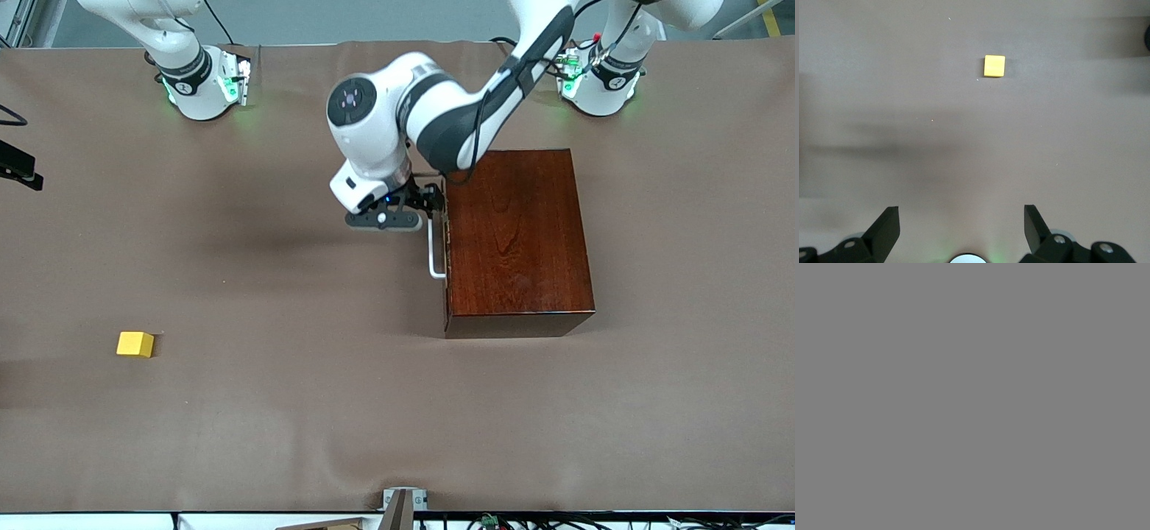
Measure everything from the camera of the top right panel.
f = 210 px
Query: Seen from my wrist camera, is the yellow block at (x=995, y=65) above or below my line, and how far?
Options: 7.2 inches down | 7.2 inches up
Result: 7.2 inches up
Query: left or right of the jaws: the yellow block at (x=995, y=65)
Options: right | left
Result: right
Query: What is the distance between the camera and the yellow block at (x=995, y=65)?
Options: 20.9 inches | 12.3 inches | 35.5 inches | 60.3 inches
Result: 20.9 inches
